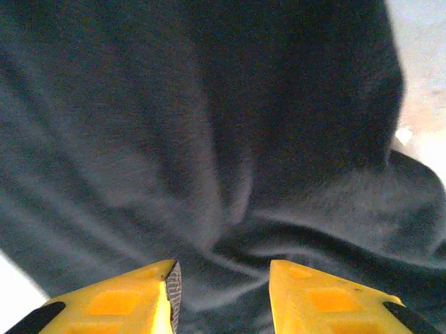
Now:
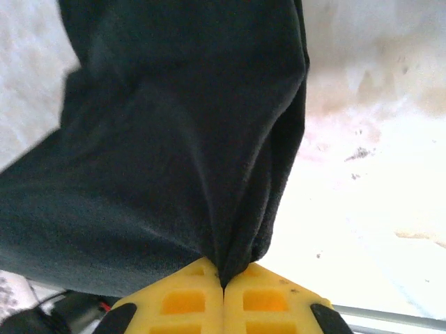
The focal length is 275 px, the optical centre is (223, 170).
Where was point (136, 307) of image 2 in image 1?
on the gripper
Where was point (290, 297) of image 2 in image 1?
on the gripper
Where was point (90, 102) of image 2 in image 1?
out of view
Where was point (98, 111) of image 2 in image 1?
out of view
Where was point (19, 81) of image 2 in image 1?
out of view
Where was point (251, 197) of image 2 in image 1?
moved
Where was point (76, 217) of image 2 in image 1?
out of view
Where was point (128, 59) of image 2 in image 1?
out of view
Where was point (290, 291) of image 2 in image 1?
on the gripper
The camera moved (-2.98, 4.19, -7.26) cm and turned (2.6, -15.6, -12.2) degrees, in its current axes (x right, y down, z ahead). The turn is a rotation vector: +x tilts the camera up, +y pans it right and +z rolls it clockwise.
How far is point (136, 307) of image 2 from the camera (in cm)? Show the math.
Match in image 1: it moves with the camera, so can't triangulate
Estimated depth ~ 6.2 cm
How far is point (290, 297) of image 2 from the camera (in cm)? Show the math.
Match in image 1: it moves with the camera, so can't triangulate
Estimated depth ~ 6.6 cm
